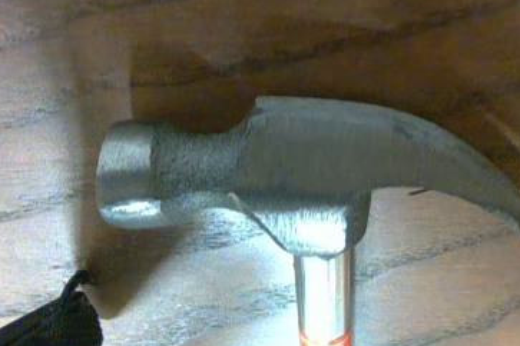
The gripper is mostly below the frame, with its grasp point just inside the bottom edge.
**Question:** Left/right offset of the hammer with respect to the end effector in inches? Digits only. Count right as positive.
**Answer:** -0.1

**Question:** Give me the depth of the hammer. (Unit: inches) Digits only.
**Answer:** 2.6

